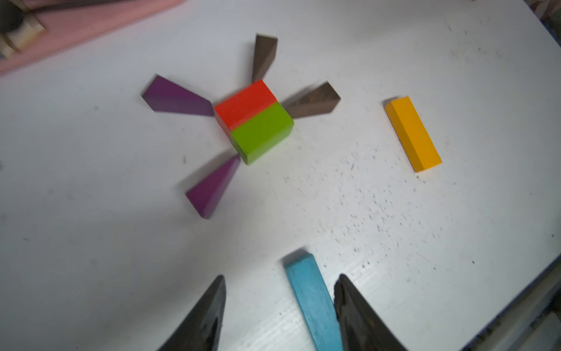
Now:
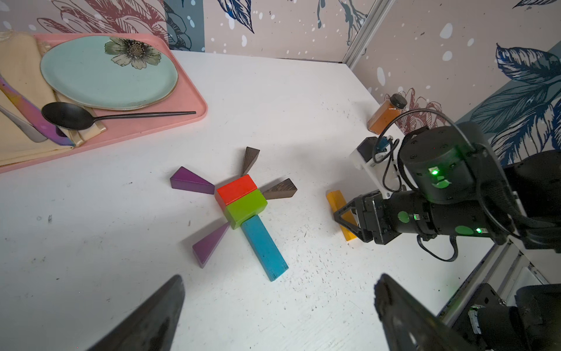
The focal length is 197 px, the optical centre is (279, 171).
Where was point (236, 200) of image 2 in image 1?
[244, 121]
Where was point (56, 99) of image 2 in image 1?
out of view
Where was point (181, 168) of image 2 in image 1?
[158, 78]
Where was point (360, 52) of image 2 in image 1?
out of view
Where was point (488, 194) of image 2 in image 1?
moved
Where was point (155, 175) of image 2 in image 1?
[128, 93]
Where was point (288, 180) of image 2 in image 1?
[326, 85]
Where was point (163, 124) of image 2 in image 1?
[127, 13]
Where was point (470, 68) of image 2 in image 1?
out of view
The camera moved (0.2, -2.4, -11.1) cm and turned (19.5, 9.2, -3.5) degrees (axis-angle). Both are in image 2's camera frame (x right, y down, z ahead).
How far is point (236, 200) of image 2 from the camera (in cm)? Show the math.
Match in image 1: (244, 121)
Lens distortion: small
With the camera's turn undone = (244, 121) rotated by (-19.5, -9.2, 3.5) degrees = (213, 186)
Shift in x = 213 - 236 = -23 px
Pixels from centre = 213 - 279 = -66 px
Depth = (focal length * move right - pixels from centre * move ahead) / shift = (197 * 0.2 - (-66) * (-11.1)) / (-23) = (39.4 - 732.6) / (-23) = -693.2 / (-23) = 30.1 cm
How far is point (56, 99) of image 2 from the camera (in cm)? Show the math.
Match in image 1: out of view, so can't triangulate
Depth ≈ 30.7 cm
